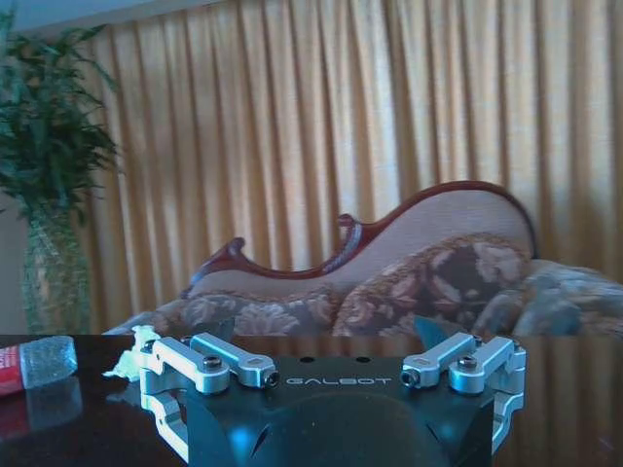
- farther from lens, the bottle at (x=34, y=362) or the point at (x=134, y=75): The point at (x=134, y=75)
- lens-to-point at (x=454, y=169) distance: 2.2 metres
- estimated depth of the point at (x=303, y=93): 2.3 metres
- the point at (x=570, y=57) → the bottle at (x=34, y=362) length: 2.6 metres
- the point at (x=570, y=57) z distance from camera: 2.0 metres
